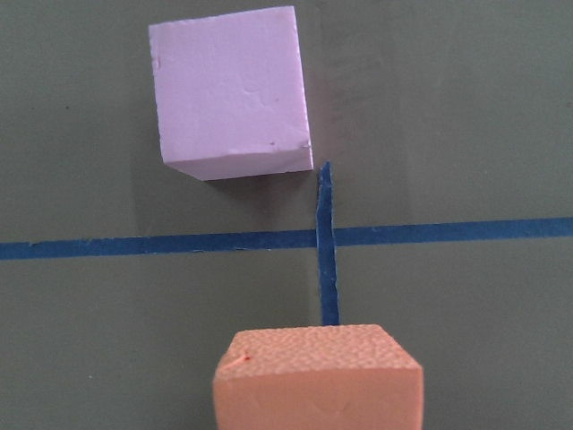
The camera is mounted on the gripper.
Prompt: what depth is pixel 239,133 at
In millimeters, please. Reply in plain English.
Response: Its depth is about 170 mm.

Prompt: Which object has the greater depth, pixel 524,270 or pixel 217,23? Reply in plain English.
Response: Pixel 524,270 is the farther one.

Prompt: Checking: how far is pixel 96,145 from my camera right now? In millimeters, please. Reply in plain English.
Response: Roughly 236 mm from the viewpoint.

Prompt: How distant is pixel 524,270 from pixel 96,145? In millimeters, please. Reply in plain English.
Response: Straight line: 242 mm.

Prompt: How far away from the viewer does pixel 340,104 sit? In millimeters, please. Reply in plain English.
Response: It's about 228 mm away.

